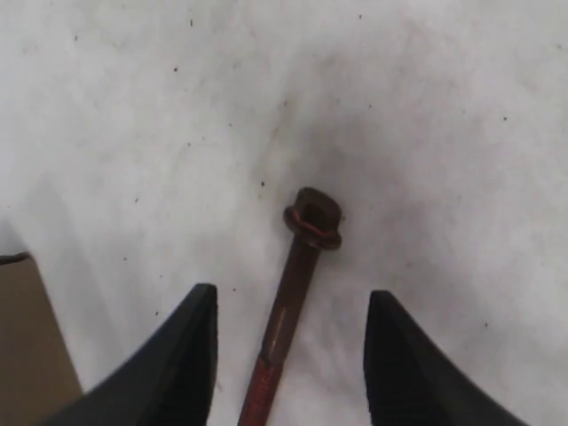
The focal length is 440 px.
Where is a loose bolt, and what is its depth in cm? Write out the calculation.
Location: (286, 311)
Edges: (275, 394), (320, 191)
Apparent span = sqrt((320 - 275)^2 + (394 - 191)^2) = 208 px
Physical span: about 7.6 cm
Depth = focal length * physical span / apparent span = 440 * 7.6 / 208 = 16.1 cm
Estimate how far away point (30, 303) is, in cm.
18.5
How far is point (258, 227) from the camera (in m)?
0.163
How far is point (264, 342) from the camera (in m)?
0.158
